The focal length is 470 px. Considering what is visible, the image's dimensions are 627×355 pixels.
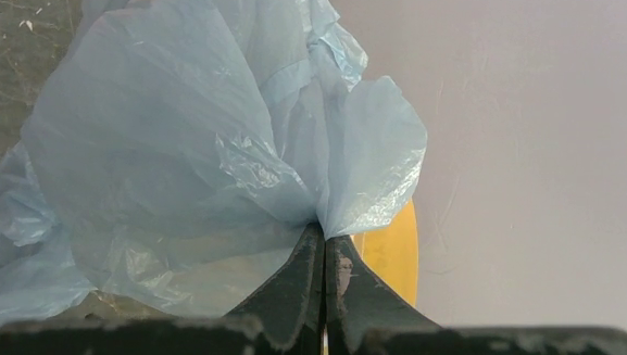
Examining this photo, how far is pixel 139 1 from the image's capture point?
156 millimetres

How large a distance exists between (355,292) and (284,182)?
0.183 feet

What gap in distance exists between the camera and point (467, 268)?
32.06 inches

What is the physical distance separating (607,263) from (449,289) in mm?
256

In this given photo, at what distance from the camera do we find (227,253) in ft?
0.507

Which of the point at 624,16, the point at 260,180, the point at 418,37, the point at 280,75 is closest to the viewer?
the point at 260,180

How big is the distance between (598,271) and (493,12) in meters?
0.492

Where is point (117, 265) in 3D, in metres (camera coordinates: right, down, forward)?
(-0.067, 0.030, 0.164)

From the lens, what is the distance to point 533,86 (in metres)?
0.812

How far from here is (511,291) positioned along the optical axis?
0.780 m

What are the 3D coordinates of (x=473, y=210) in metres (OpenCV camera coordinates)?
(0.285, 0.058, 0.825)

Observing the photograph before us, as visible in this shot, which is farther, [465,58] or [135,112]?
[465,58]

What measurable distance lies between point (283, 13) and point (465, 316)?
0.757 metres

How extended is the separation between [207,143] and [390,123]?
0.202 ft

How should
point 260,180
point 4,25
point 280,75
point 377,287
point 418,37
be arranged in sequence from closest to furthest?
1. point 377,287
2. point 260,180
3. point 280,75
4. point 4,25
5. point 418,37

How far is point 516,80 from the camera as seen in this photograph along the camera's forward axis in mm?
825

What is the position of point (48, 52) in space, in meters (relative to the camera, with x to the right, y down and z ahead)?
(-0.240, -0.113, 0.431)

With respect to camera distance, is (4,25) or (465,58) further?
(465,58)

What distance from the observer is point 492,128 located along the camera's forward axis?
83.0 centimetres

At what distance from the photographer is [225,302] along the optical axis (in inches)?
6.37

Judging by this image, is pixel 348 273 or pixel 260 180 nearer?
pixel 348 273

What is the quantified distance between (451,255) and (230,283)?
73.1cm

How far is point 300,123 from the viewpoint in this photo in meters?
0.154
